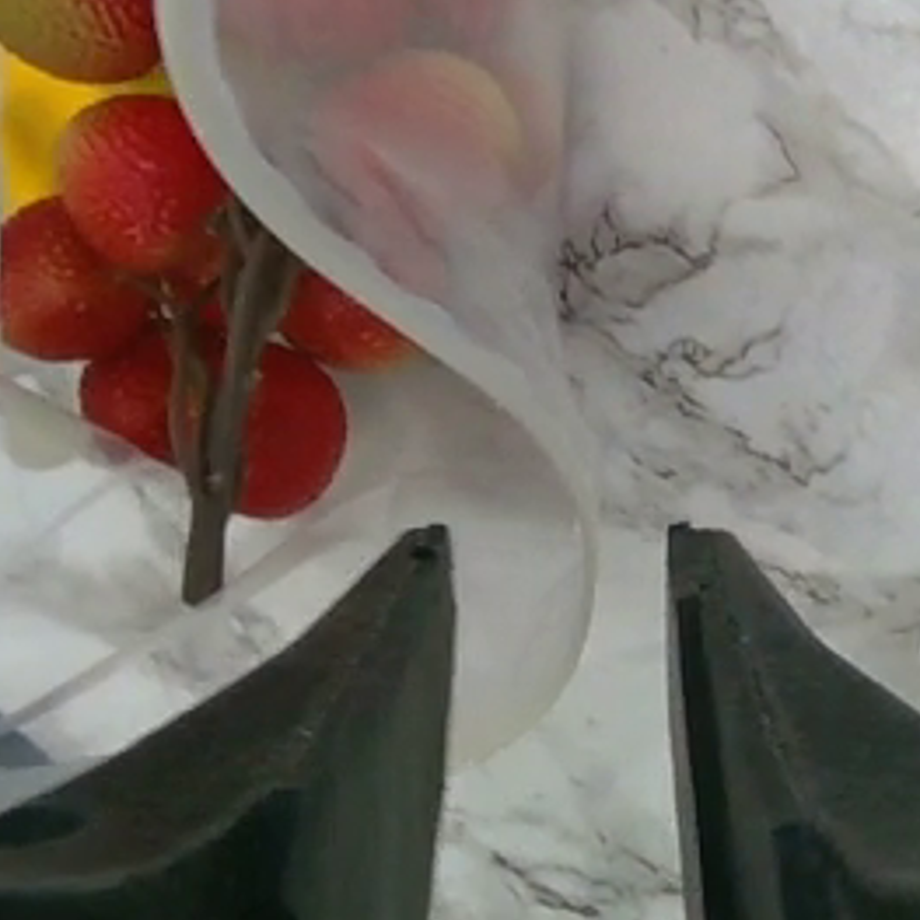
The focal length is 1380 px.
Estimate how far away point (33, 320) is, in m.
0.273
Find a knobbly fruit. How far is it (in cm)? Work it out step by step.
Pixel: (64, 306)
Edge pixels: (2, 239), (106, 352)
Size in the image = sqrt((106 - 2)^2 + (352 - 239)^2) = 154 px
Real size: about 3.1 cm
Distance = focal length * real size / size in the image = 1380 * 3.1 / 154 = 27.8 cm
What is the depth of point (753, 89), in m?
0.317
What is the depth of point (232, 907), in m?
0.061
